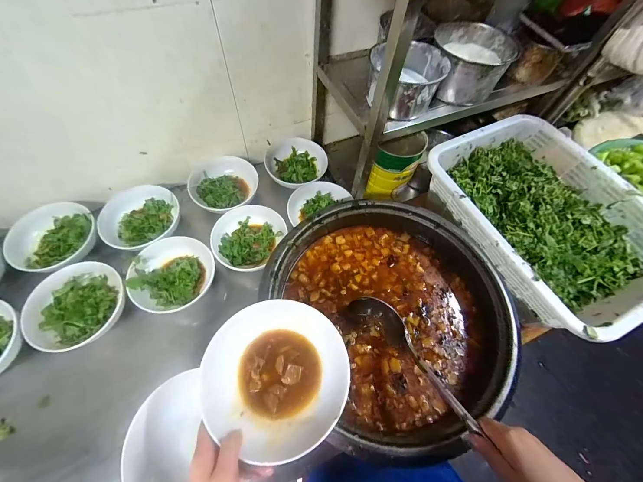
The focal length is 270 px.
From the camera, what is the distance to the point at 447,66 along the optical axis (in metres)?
0.530

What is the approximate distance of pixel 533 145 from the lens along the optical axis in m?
0.730

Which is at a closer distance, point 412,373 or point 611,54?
point 412,373

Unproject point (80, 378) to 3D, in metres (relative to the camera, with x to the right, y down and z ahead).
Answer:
(-0.493, 0.280, 0.559)

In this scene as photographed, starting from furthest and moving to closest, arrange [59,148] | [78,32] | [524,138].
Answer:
[524,138] > [59,148] > [78,32]

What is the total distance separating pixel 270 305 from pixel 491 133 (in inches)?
26.98

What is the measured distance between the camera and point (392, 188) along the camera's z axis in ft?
2.340

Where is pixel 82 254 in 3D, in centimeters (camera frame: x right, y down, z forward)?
(-56.7, 3.1, 64.9)

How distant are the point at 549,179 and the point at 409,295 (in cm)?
47.3

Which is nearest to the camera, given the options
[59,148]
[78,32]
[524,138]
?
[78,32]

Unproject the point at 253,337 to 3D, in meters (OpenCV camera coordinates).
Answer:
(-0.102, 0.146, 0.411)

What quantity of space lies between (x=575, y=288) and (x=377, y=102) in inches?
22.90

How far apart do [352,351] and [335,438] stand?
0.458 ft

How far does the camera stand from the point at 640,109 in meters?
1.102

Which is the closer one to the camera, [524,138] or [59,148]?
[59,148]

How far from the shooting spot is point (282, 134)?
80.1cm

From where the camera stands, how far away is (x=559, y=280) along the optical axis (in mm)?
602

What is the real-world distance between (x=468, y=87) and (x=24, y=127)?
901 millimetres

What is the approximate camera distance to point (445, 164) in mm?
671

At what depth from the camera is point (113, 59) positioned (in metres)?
0.504

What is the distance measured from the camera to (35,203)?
680 millimetres

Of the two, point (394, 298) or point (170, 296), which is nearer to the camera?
point (394, 298)

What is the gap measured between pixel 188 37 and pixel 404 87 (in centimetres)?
42.4
